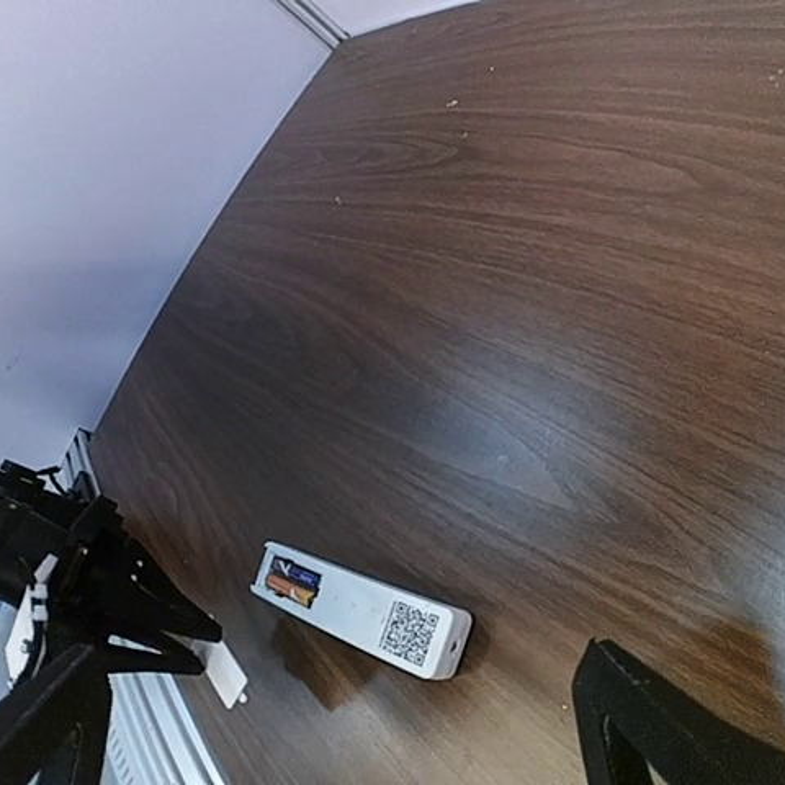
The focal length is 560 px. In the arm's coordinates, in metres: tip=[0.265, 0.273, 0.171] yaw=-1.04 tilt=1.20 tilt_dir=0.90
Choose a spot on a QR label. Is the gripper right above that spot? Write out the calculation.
QR label: at (409, 628)
Spot straight below the gripper: (609, 688)
Gap right in the picture ~ -0.084 m
Gap up in the picture ~ 0.044 m
Picture right, in the arm's axes = (cos(yaw), sin(yaw)) = (cos(-1.04), sin(-1.04)) = (0.506, -0.862)
Picture up, in the arm's axes = (-sin(yaw), cos(yaw)) = (0.862, 0.506)
Move = gap right * picture right + gap up * picture up = -0.084 * (0.506, -0.862) + 0.044 * (0.862, 0.506) = (-0.005, 0.095) m
New position = tip + move = (0.265, 0.273) + (-0.005, 0.095) = (0.260, 0.368) m
Length of the move = sqrt((-0.005)**2 + 0.095**2) = 0.095 m
Lined up (within 0.02 m)? 0.095 >= 0.02, so no
